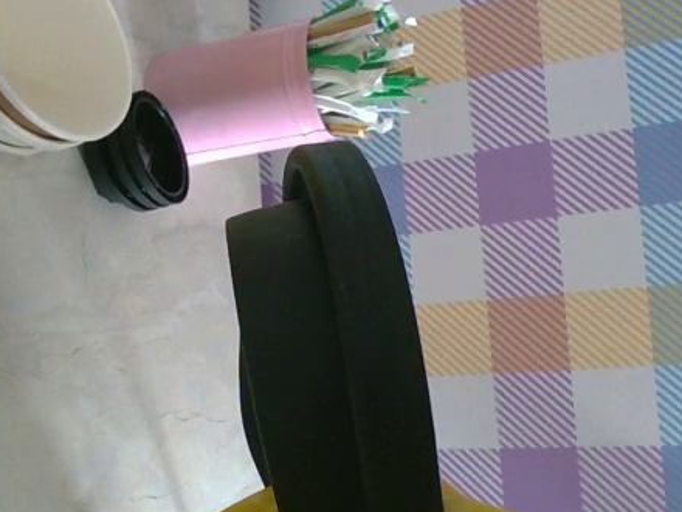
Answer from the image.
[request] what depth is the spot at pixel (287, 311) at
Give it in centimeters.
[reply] Roughly 7.8 centimeters.
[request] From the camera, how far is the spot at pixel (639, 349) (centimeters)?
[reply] Roughly 65.1 centimeters.
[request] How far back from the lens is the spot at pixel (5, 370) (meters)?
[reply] Roughly 0.388 meters.
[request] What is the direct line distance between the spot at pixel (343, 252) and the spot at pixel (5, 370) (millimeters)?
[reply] Roughly 385 millimeters.
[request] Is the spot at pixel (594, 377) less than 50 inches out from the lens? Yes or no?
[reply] Yes.
